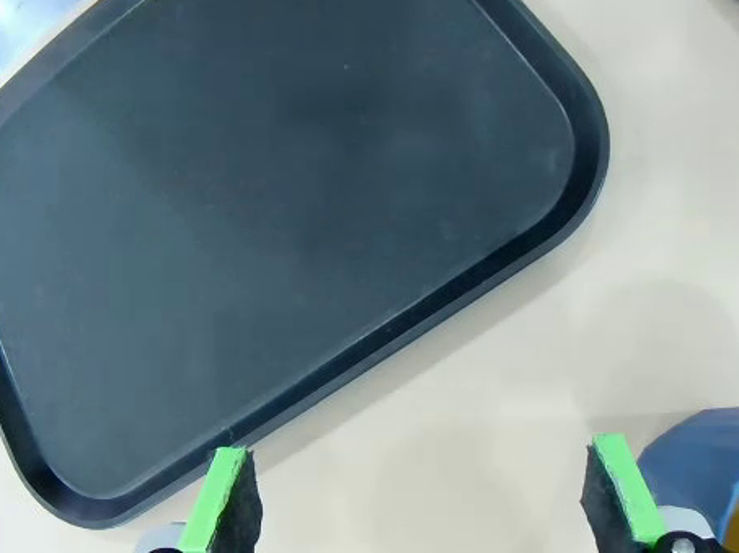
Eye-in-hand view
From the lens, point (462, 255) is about 250 millimetres away.
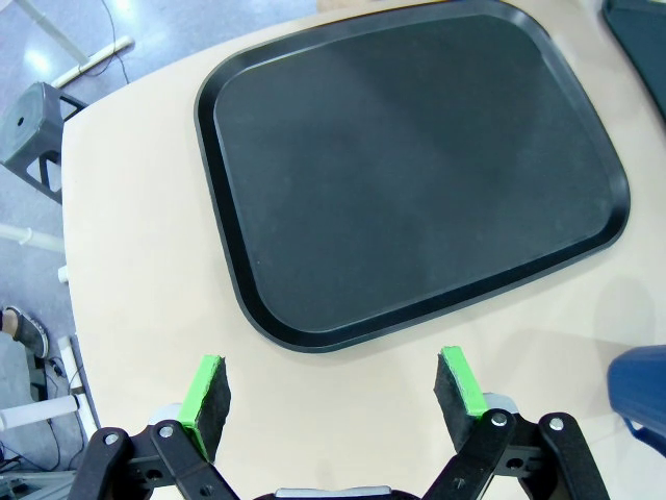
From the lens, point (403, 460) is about 250 millimetres away.
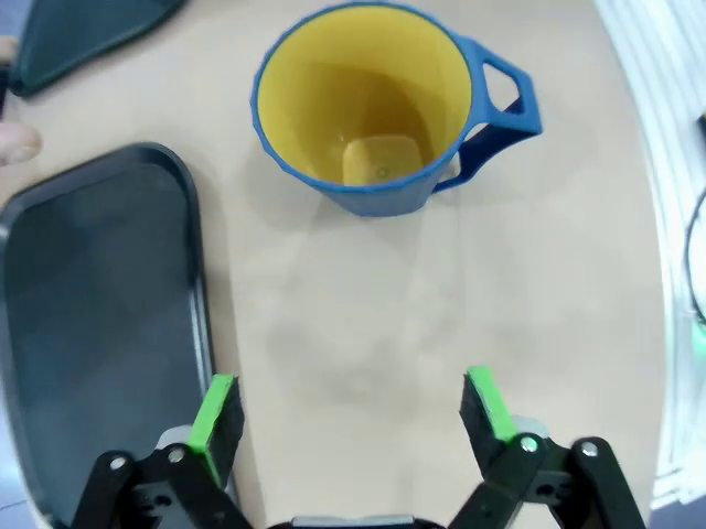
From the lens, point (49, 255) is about 275 millimetres away.
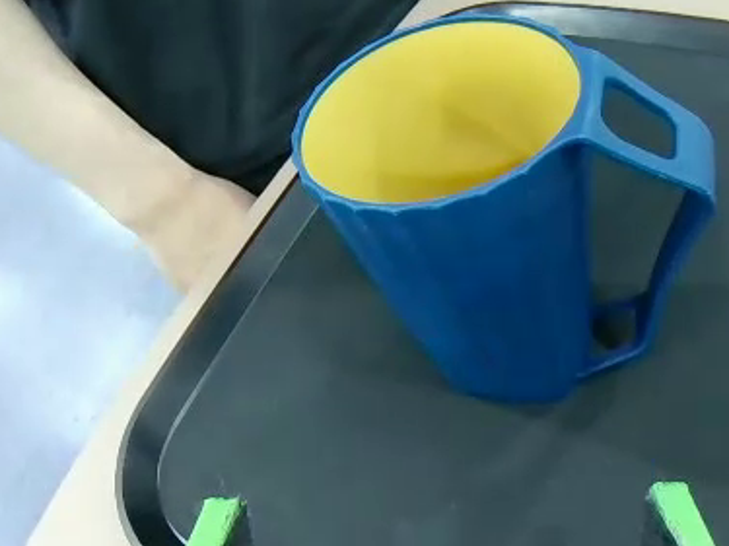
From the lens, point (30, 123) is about 369 millimetres away.
